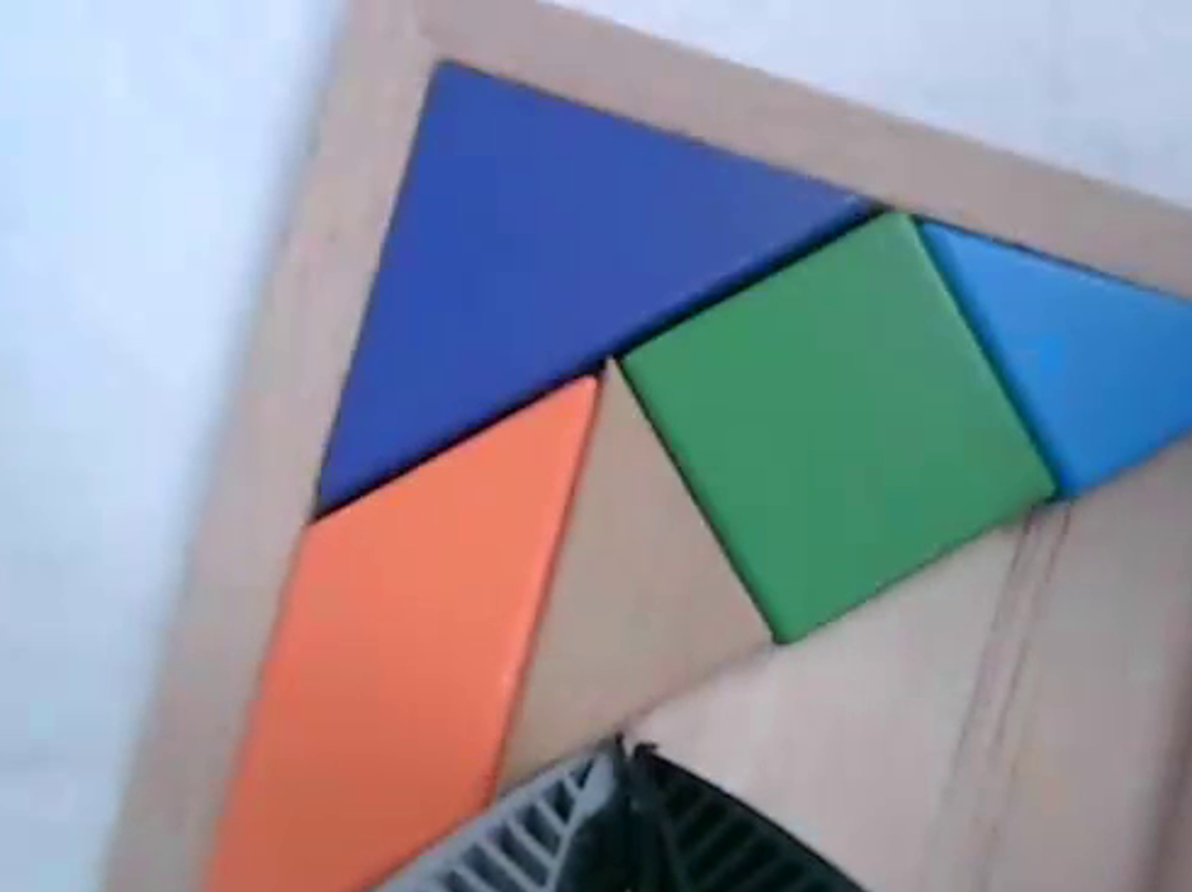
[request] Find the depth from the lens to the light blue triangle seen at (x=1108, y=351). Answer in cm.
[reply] About 12.5 centimetres.
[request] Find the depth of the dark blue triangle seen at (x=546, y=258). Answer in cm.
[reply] About 11.7 centimetres.
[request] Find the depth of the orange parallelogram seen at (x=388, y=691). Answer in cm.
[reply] About 11.7 centimetres.
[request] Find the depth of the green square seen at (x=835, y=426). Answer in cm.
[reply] About 12.1 centimetres.
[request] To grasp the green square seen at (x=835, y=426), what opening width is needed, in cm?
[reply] About 3.6 centimetres.
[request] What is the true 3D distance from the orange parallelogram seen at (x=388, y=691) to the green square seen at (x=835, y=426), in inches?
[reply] About 2.2 inches.
